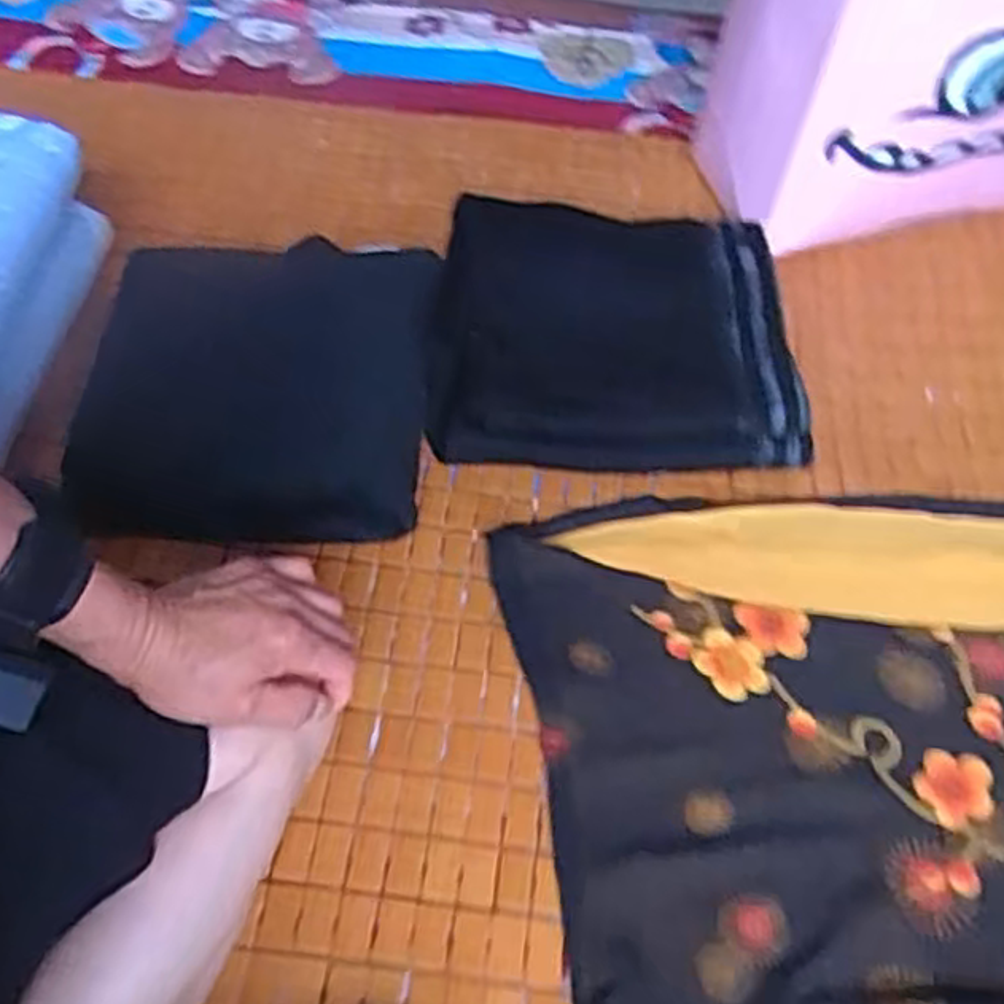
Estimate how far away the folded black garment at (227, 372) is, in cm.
75.7
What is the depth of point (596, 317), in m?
0.772
